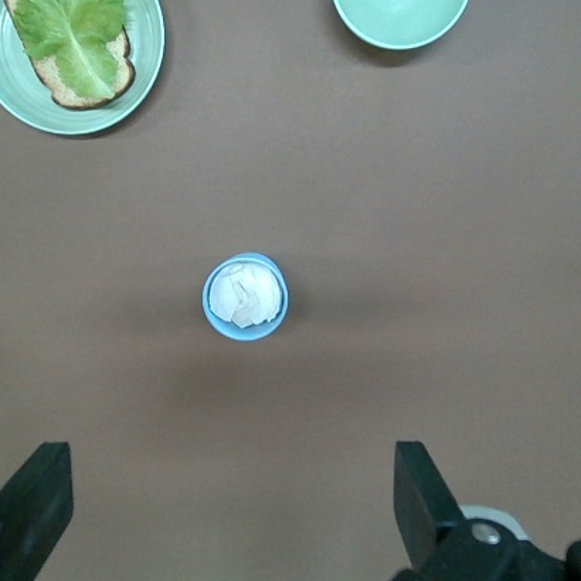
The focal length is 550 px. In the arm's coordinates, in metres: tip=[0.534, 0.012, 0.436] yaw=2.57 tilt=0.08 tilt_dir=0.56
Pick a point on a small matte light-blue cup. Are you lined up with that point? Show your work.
Small matte light-blue cup: at (228, 329)
Going straight down, the gripper lands at: (274, 238)
Gap right in the image ~ -0.042 m
Gap up in the image ~ -0.075 m
Image right, in the arm's axes = (cos(yaw), sin(yaw)) = (cos(2.57), sin(2.57)) = (-0.841, 0.541)
Image up, in the arm's axes = (-sin(yaw), cos(yaw)) = (-0.541, -0.841)
Move = gap right * image right + gap up * image up = -0.042 * (-0.841, 0.541) + (-0.075) * (-0.541, -0.841) = (0.076, 0.040) m
New position = tip + move = (0.534, 0.012) + (0.076, 0.040) = (0.610, 0.052) m
Distance to move = sqrt(0.076**2 + 0.040**2) = 0.086 m
Lined up (within 0.02 m)? 0.086 >= 0.02, so no
